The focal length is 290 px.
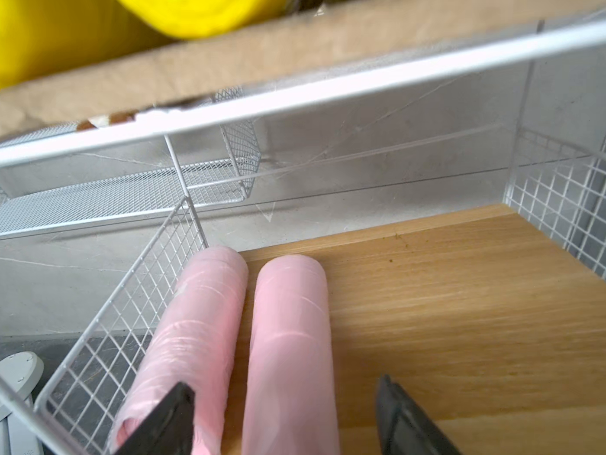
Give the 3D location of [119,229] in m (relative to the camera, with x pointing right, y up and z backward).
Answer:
(-0.304, -0.003, -0.466)

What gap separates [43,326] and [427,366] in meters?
0.793

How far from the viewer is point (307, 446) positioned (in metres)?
0.105

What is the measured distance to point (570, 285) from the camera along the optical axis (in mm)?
195

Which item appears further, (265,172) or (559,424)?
(265,172)

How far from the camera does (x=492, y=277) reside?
21.2 cm

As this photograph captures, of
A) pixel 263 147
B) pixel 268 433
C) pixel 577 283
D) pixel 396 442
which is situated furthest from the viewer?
pixel 263 147

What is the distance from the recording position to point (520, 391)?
0.151 metres

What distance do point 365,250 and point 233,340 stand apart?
0.138m

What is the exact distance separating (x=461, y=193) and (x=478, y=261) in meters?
0.219

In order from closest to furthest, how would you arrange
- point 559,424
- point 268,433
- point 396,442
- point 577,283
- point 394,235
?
1. point 396,442
2. point 268,433
3. point 559,424
4. point 577,283
5. point 394,235

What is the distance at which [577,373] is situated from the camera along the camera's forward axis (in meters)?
0.153

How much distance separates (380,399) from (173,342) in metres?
0.106

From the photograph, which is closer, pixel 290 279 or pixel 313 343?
pixel 313 343

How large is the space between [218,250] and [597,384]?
23.1 centimetres

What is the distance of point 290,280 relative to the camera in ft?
0.570

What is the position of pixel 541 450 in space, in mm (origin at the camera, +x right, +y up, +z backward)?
(104, -90, -131)

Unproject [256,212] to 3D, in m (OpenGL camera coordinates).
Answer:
(-0.072, 0.020, -0.440)

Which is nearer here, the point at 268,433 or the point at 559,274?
the point at 268,433

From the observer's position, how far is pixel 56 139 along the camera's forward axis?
59 mm

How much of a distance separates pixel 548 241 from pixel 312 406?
22.3 centimetres

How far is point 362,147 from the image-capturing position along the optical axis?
1.299 feet

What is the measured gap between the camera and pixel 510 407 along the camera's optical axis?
5.75 inches
